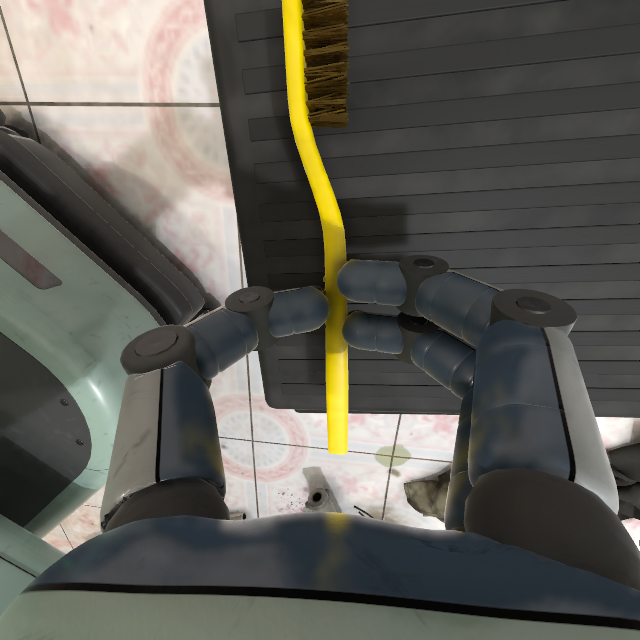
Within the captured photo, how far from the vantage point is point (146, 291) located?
0.376 meters

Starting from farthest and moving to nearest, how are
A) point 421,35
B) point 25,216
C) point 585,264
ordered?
point 25,216 > point 585,264 > point 421,35

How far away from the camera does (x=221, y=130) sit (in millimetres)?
393

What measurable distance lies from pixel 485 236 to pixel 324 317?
0.305 ft

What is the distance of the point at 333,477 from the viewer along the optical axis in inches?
24.75

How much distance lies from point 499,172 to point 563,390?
0.386ft

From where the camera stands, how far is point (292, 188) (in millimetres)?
138

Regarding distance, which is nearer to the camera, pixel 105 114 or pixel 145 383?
pixel 145 383

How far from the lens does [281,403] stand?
7.44 inches

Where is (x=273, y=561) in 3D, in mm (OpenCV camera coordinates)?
(-5, 25, 29)

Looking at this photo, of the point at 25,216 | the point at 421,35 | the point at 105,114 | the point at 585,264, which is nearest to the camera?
the point at 421,35

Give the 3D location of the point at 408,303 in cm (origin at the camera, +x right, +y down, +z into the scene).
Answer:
(3.0, -0.6, 9.6)

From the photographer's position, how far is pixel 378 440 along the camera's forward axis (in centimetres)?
57.5

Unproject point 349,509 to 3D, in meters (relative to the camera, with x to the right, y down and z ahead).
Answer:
(0.070, 0.448, 0.663)

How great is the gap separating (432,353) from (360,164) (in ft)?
0.304

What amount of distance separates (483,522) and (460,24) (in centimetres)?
16.3

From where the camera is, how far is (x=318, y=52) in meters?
0.086

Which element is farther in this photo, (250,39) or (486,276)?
(486,276)

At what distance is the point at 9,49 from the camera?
15.03 inches

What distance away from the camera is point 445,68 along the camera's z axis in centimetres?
11.4

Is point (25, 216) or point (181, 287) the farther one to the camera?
point (181, 287)

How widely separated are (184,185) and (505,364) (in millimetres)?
491

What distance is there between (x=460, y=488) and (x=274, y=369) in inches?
5.21
